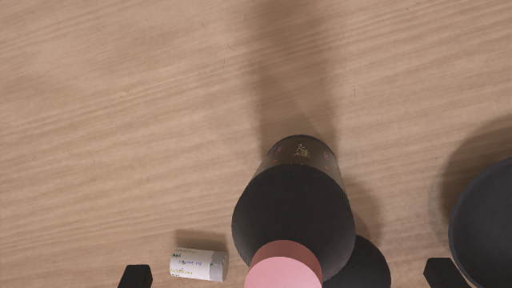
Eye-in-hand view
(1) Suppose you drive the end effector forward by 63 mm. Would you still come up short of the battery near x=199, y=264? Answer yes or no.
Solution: Yes.
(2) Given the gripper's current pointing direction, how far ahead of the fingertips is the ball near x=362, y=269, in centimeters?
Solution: 8.1 cm.
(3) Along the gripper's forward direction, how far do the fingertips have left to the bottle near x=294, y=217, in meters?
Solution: 0.033 m.
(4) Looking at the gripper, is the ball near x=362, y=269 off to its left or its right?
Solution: Right.
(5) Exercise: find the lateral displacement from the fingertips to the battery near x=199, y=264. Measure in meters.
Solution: Left: 0.061 m.
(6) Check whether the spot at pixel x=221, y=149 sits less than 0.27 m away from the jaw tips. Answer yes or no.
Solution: Yes.
